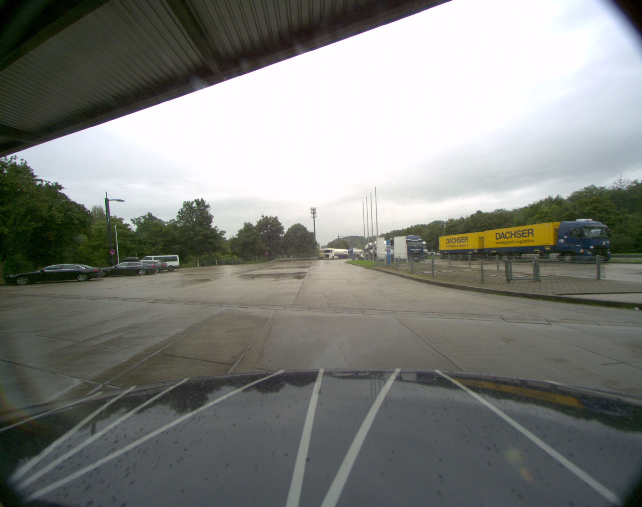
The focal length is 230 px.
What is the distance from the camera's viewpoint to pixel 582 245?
1951 cm

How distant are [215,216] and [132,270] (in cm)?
2594

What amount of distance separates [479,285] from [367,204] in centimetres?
2654

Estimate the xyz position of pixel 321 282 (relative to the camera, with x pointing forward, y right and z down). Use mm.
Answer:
(13156, -70, 1540)

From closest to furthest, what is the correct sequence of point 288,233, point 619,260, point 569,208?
point 619,260 → point 569,208 → point 288,233

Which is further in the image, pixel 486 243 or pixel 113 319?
pixel 486 243

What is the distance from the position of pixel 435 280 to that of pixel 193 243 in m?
41.5

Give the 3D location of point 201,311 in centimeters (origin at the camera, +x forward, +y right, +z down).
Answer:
(713, -383, 175)

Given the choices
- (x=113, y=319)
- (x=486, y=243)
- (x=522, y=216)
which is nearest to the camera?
(x=113, y=319)

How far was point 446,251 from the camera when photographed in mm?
36382

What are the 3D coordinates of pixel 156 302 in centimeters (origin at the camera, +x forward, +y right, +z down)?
(852, -628, 176)

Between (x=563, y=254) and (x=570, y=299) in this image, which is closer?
(x=570, y=299)

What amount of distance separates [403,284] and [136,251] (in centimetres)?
4246

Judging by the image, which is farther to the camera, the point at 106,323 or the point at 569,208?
the point at 569,208

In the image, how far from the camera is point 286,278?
15330 mm

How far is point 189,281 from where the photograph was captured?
51.5ft

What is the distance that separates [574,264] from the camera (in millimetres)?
9384

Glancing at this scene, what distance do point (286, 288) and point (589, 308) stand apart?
10.1m

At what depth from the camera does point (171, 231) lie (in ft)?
134

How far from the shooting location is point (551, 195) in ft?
132

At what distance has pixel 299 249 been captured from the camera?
215 ft

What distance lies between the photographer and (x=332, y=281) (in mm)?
13279

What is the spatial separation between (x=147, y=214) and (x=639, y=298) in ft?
321
